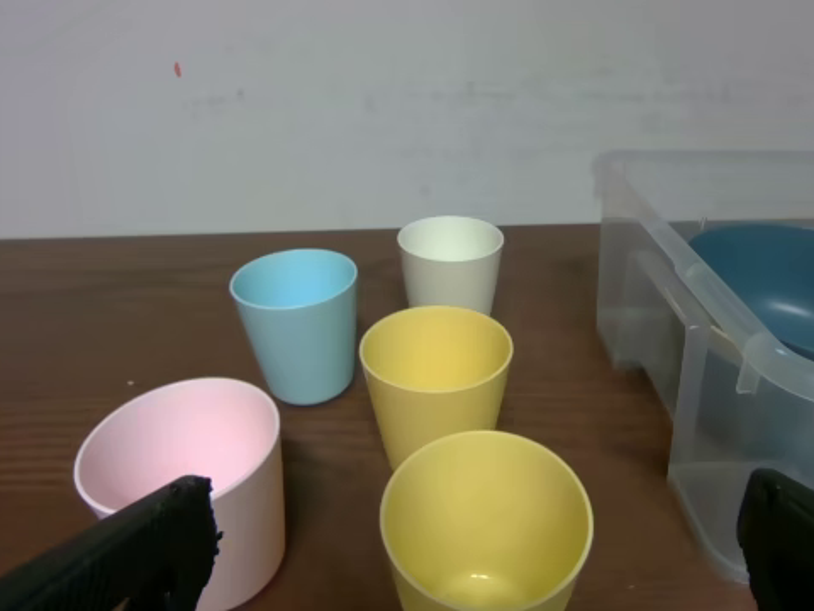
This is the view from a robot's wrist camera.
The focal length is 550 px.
Operator: Operator question: is the pink cup at (197, 426) on the right of the gripper?
Robot: No
Operator: Would moving the gripper 0.076 m in its pointing direction leave it still before the pink cup at (197, 426)?
Robot: Yes
Operator: Should the hand be moved left or right to match up with the light blue cup at (295, 287)?
Robot: Left
Operator: How much higher or lower than the tool line is the yellow cup at (487, 523), as seen by the wrist camera?
Robot: 0.119 m down
